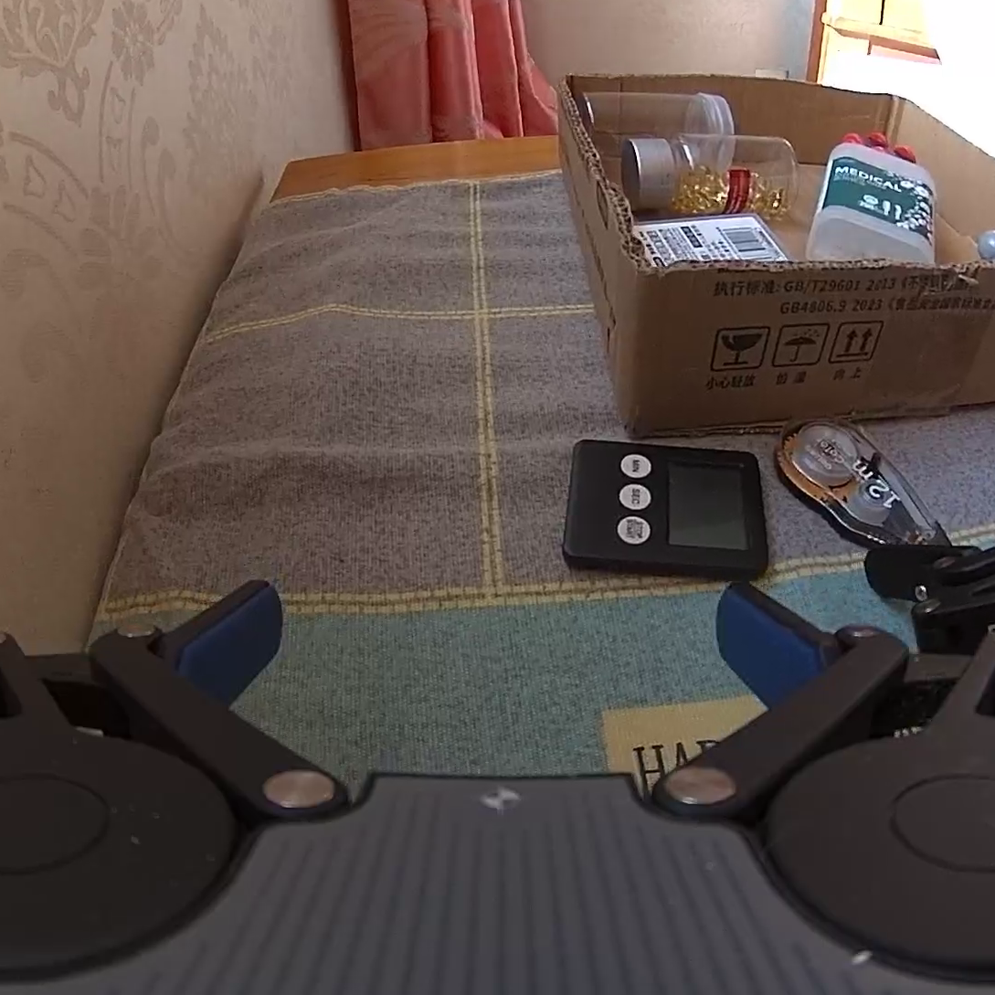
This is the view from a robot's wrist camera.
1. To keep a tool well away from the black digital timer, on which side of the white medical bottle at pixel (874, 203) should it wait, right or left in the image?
right
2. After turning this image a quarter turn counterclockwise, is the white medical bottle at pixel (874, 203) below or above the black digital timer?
above
